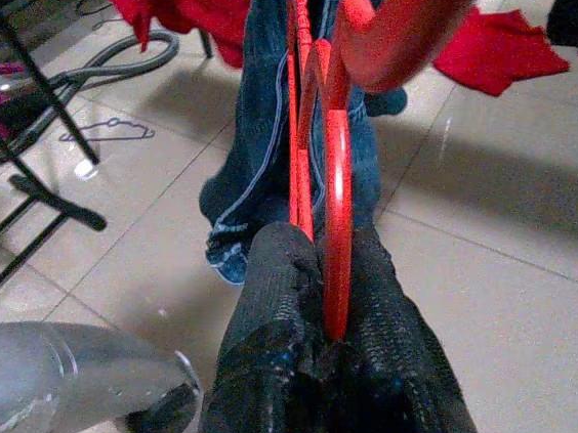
Q1. Find the depth of the surface at 329,346. [inches]
A1. Approximately 2.4 inches.

Q2. What's the distance between the surface at 329,346 and the surface at 30,183? [inches]
A2. Somewhere around 53.3 inches.

Q3. The surface at 498,98 from the surface at 48,257, distance? [inches]
A3. 49.6 inches or so.

